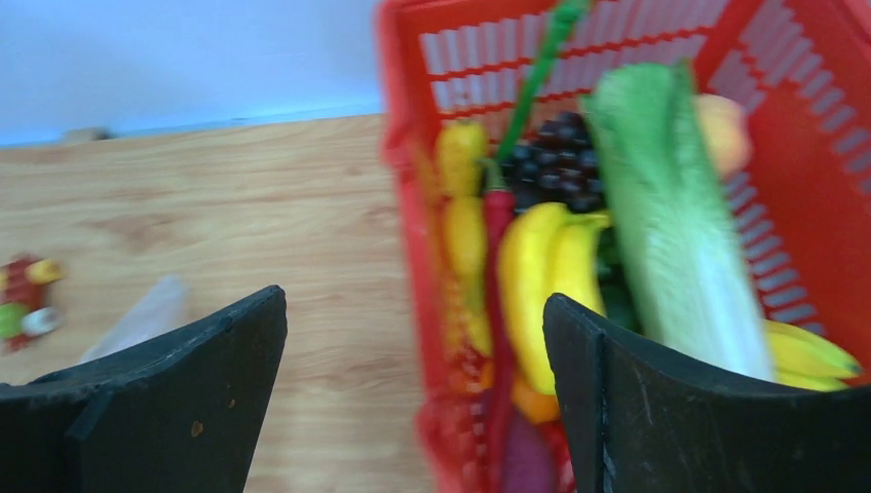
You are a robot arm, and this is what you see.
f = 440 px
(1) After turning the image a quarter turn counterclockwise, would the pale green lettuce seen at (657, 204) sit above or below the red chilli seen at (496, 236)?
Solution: Above
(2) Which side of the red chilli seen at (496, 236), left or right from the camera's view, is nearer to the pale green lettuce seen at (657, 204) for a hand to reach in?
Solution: Right
